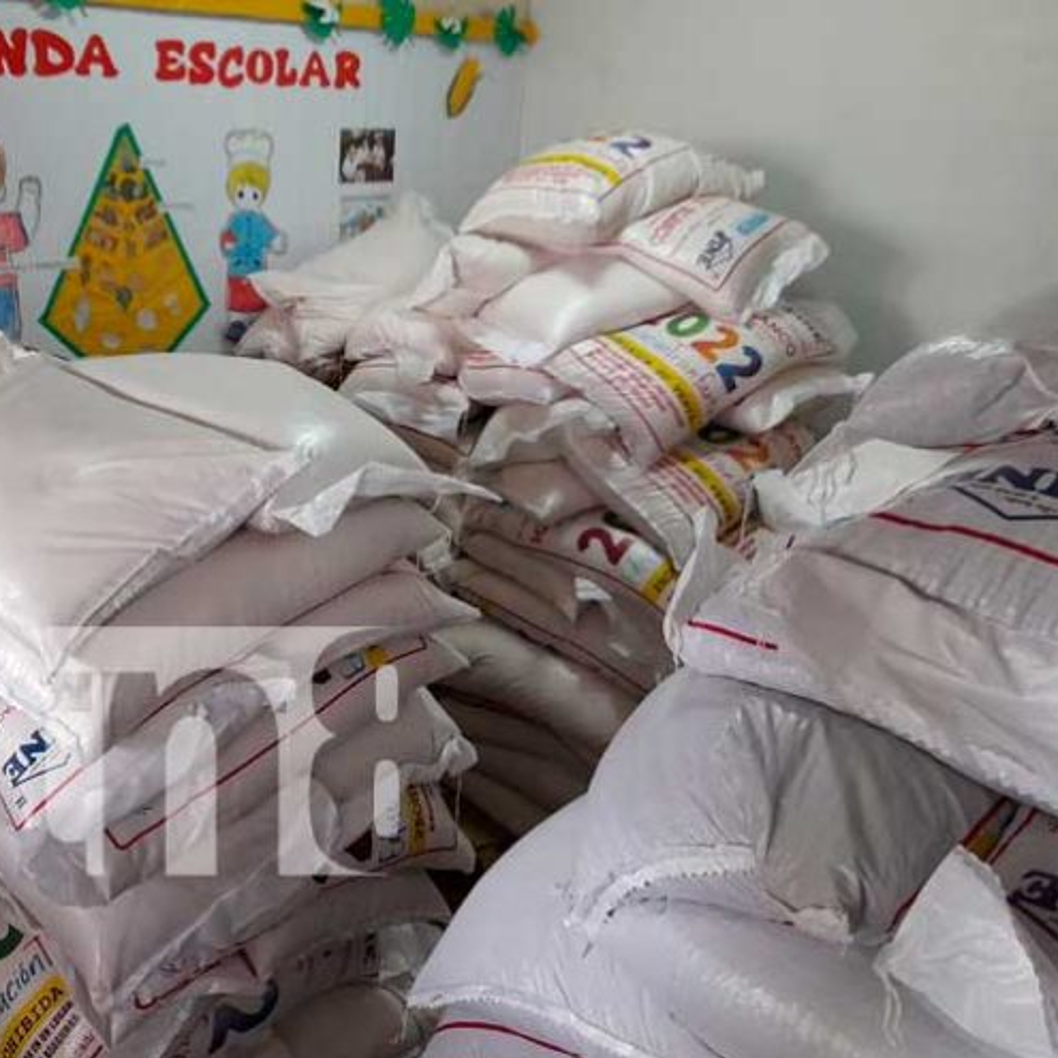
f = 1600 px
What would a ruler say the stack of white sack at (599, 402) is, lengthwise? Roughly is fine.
Around 145 cm

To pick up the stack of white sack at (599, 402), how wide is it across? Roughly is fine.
Around 97 cm

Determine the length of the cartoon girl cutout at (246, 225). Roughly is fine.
Around 49 cm

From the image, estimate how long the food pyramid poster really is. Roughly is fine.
Around 50 cm

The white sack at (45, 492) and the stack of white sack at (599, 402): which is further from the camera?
The stack of white sack

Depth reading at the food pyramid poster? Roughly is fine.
Around 351 cm

